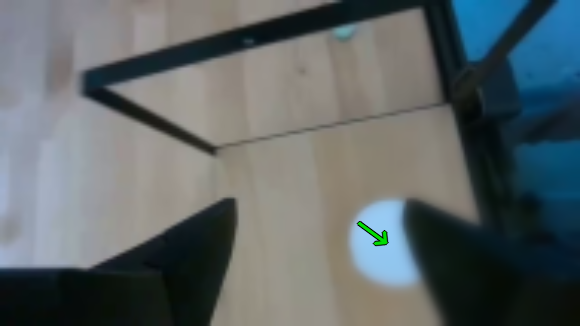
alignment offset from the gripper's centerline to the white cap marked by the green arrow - 40mm to the right, 37mm down.
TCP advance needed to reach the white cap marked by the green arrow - 37mm.
